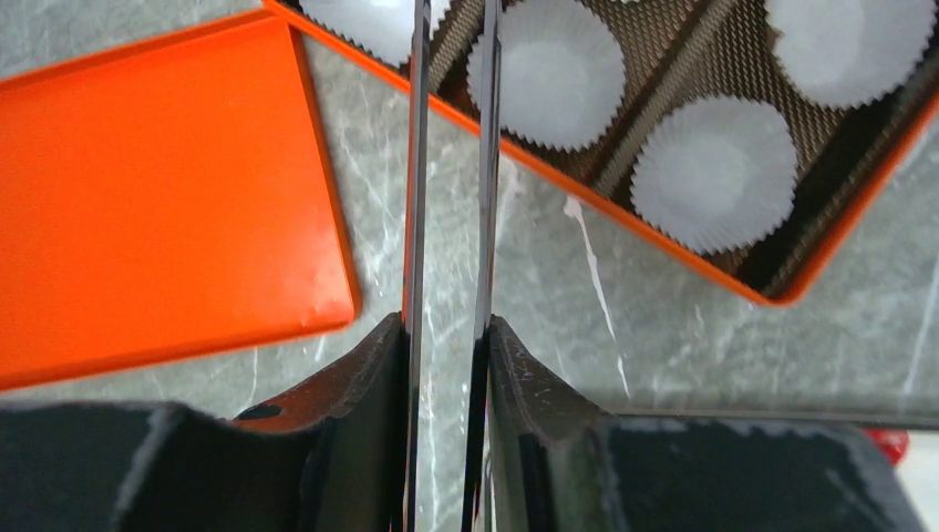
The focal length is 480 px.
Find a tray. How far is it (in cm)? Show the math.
Pixel: (177, 259)
Opposite edges: (124, 47), (183, 357)
Apparent size = √((183 − 124)² + (357 − 47)²) = 316 px
Real size ≈ 20.7 cm
Depth = focal length × real size / apparent size = 480 × 20.7 / 316 = 31.4 cm
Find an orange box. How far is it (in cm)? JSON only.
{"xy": [796, 287], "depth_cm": 23.1}
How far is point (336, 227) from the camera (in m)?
0.297
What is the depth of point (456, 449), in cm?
32.3
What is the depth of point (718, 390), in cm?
29.8
